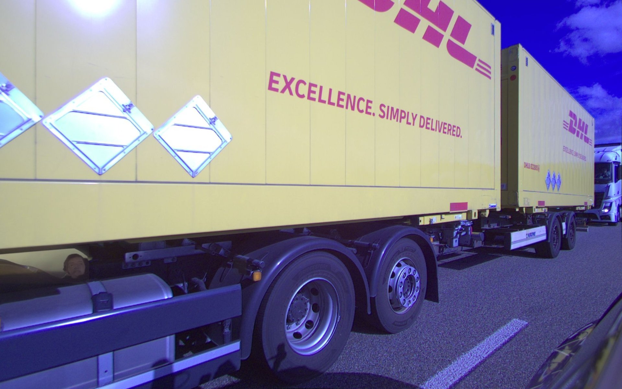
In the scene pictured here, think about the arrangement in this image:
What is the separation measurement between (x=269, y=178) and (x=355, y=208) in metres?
0.92

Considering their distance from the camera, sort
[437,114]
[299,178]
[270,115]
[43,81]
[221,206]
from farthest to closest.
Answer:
[437,114], [299,178], [270,115], [221,206], [43,81]

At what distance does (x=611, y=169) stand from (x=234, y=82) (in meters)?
20.8

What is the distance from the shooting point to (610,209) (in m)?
15.8

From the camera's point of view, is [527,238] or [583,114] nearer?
[527,238]

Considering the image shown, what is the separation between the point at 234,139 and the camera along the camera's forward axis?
2.08 meters

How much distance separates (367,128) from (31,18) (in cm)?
232

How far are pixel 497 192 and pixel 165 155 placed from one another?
481 centimetres

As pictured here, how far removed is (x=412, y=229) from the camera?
4314mm

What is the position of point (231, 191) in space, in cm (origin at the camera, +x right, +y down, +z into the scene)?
(-49, 1, 207)

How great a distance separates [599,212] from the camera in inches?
604

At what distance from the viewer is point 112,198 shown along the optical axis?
161cm

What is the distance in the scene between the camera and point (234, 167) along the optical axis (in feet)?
6.83

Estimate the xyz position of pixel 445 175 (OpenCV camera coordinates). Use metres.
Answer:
(1.66, -0.18, 3.86)

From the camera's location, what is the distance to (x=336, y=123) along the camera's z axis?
105 inches

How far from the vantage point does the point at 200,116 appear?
76.6 inches

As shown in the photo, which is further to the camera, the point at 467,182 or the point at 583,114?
the point at 583,114

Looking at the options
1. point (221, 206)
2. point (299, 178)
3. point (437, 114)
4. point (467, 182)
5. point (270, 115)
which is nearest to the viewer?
point (221, 206)

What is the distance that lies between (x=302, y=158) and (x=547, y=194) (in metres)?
6.61

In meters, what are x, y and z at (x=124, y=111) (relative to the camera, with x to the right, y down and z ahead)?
(-0.94, -0.39, 1.65)

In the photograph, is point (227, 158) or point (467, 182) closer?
point (227, 158)

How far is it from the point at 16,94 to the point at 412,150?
10.2 feet

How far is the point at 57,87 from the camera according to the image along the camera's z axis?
1.47 meters
